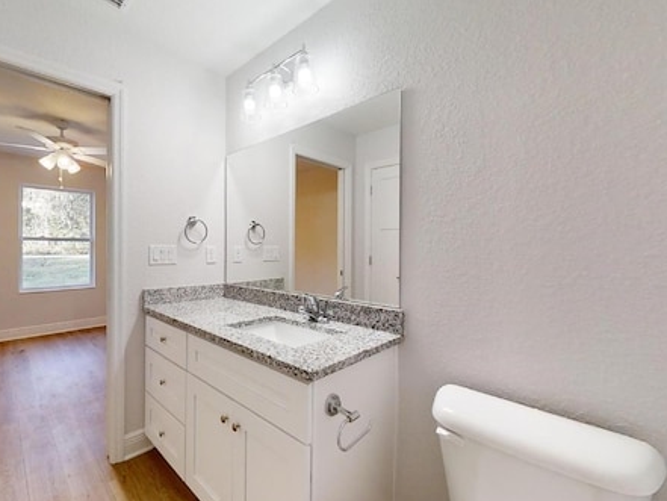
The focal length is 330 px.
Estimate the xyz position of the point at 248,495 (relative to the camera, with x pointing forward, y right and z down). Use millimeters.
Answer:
(1136, -308, 851)

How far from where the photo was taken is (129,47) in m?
1.66

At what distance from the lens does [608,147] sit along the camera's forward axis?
3.32 feet

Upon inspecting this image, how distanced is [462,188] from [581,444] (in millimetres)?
771

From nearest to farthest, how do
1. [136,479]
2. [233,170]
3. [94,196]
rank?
[136,479] → [233,170] → [94,196]

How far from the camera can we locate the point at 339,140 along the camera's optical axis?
5.24 feet

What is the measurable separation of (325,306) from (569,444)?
0.95 m

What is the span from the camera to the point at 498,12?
1161 millimetres

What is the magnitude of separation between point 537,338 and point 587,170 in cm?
50

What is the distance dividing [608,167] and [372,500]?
1.29 m

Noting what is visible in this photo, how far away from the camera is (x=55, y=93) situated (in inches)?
84.2

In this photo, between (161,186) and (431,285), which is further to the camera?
(161,186)

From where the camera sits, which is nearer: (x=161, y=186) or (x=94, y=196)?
(x=161, y=186)

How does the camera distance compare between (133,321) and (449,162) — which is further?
(133,321)

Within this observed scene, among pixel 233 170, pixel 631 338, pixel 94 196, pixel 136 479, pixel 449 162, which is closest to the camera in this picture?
pixel 631 338

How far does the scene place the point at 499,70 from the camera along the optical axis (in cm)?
116

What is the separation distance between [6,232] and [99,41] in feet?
11.2

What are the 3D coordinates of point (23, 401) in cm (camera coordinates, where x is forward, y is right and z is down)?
(211, -226, 110)

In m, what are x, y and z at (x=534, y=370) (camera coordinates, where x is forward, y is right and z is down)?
(1.13, 0.59, 0.36)

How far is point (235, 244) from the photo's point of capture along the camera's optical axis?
2104mm

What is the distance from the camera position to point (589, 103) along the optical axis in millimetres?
1034

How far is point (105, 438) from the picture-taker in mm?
1804

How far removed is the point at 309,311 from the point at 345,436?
59cm
